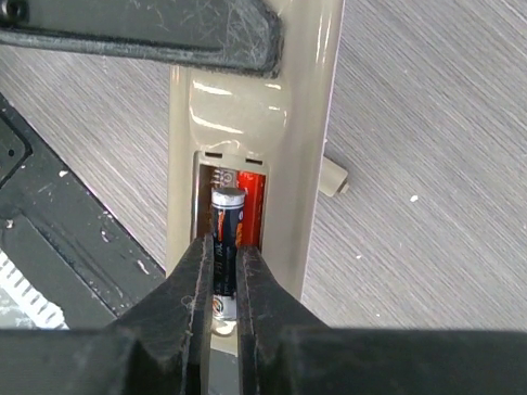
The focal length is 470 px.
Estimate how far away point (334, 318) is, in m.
0.381
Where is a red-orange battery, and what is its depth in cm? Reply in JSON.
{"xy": [255, 208], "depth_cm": 14.6}
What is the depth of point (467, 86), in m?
0.345
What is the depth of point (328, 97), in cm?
13.3
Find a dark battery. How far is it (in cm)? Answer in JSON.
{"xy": [228, 220], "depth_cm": 14.2}
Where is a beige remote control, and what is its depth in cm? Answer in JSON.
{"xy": [308, 99], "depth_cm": 13.1}
